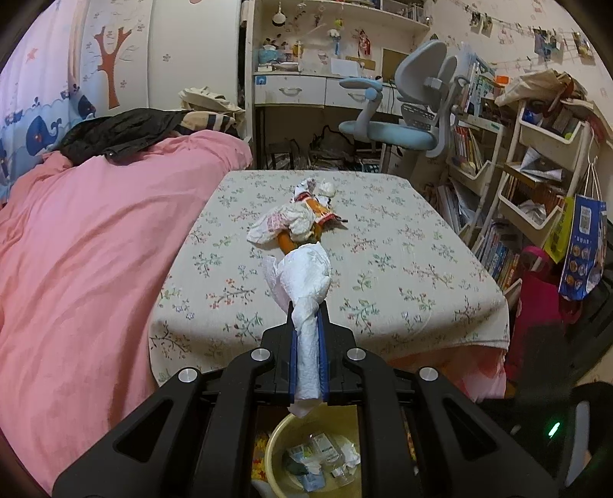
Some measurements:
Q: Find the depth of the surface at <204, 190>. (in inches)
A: 19.5 inches
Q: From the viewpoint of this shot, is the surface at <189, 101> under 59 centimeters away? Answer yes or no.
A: no
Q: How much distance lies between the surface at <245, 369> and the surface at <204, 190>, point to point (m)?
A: 0.504 meters
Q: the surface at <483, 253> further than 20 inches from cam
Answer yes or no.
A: yes
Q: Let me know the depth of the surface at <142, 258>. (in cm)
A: 26.6 centimeters
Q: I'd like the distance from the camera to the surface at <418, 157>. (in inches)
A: 41.0 inches
